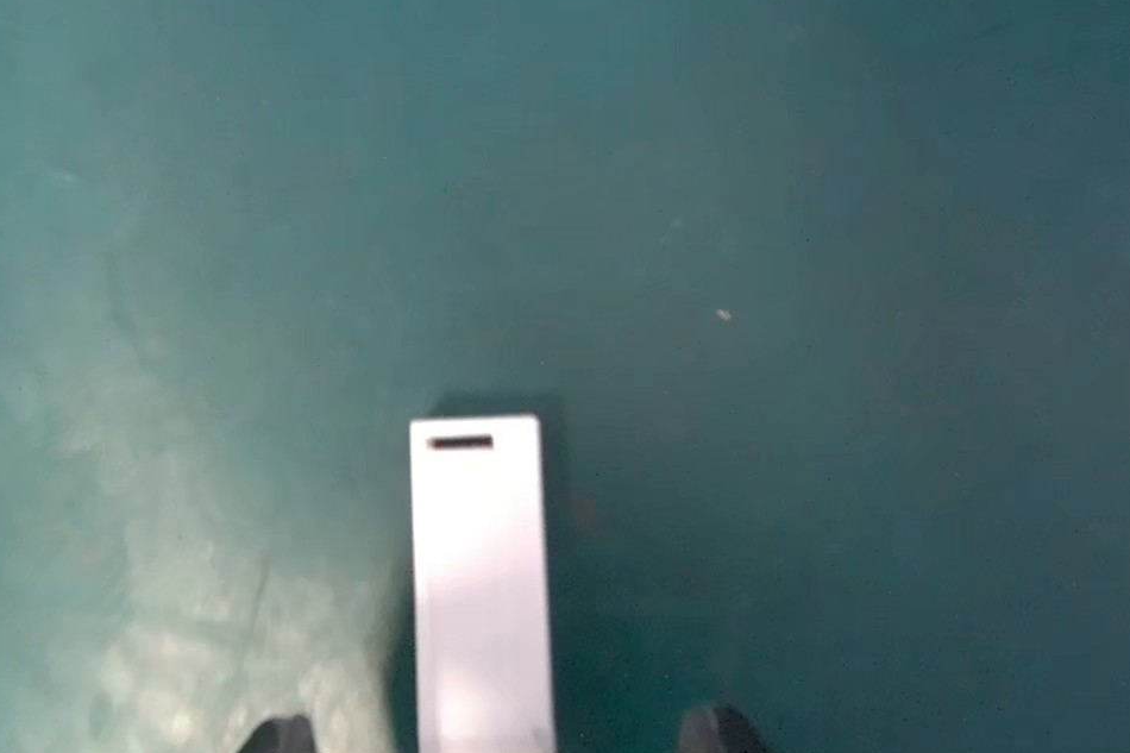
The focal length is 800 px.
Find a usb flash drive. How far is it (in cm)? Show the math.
Pixel: (484, 631)
Opposite edges: (415, 655), (552, 650)
Span in pixels = sqrt((552 - 415)^2 + (655 - 650)^2) = 137 px
Physical span ≈ 1.8 cm
Depth = focal length * physical span / span in pixels = 800 * 1.8 / 137 = 10.5 cm
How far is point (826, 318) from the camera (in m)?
0.12
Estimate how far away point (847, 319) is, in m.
0.12
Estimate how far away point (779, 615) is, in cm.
11.1
